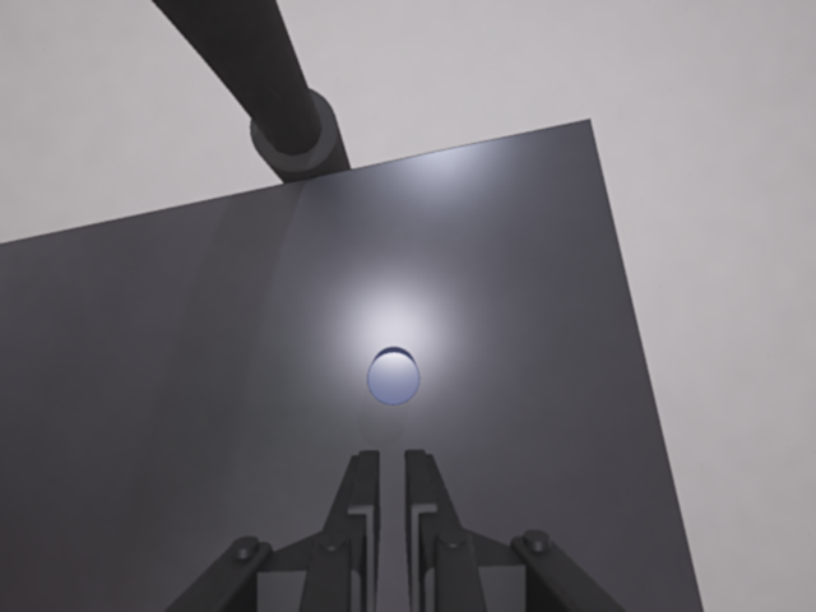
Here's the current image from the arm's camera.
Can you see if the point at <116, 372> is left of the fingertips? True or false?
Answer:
True
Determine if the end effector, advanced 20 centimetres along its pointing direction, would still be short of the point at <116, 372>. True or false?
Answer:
True
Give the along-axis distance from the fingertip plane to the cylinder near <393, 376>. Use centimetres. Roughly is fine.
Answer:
Around 26 centimetres forward.
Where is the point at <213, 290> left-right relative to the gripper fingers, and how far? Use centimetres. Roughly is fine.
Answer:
Looks like 19 centimetres to the left.
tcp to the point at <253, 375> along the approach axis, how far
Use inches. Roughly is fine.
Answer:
Estimated 14 inches.
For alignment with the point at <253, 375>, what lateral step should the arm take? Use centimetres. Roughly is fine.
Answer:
That's 15 centimetres to the left.
